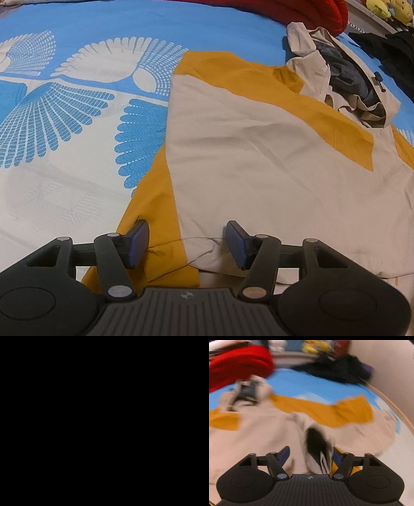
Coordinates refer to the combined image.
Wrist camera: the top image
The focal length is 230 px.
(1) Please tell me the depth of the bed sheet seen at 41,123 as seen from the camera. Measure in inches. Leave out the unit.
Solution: 9.0
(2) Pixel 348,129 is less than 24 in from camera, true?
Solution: Yes.
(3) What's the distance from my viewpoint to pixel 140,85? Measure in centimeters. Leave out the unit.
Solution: 29.0
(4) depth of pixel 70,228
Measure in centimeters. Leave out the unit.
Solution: 18.0
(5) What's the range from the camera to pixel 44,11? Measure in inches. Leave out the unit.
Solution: 15.6
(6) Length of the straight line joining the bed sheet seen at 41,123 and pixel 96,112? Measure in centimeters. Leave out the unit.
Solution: 7.6
